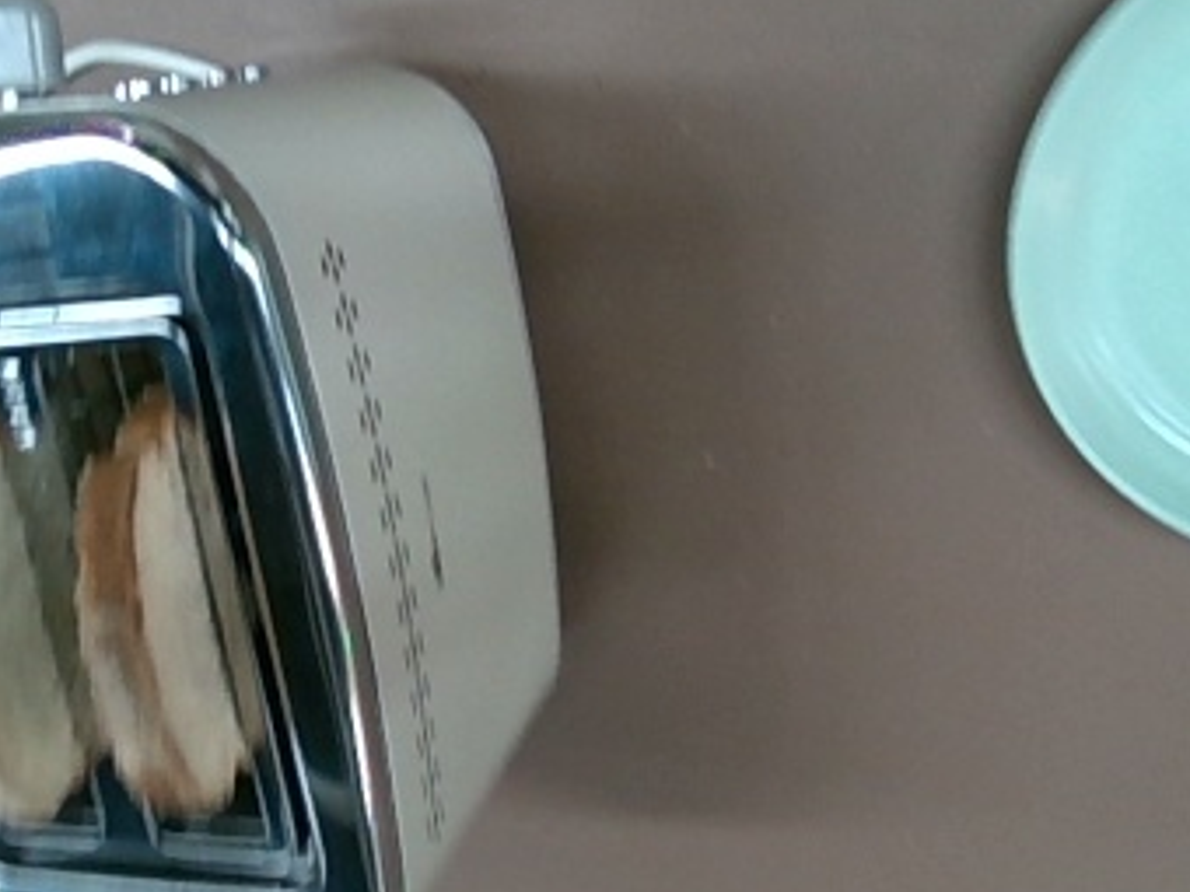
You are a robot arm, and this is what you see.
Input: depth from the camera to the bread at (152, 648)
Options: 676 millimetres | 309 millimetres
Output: 309 millimetres
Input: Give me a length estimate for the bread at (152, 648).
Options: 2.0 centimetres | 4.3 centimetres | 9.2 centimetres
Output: 9.2 centimetres
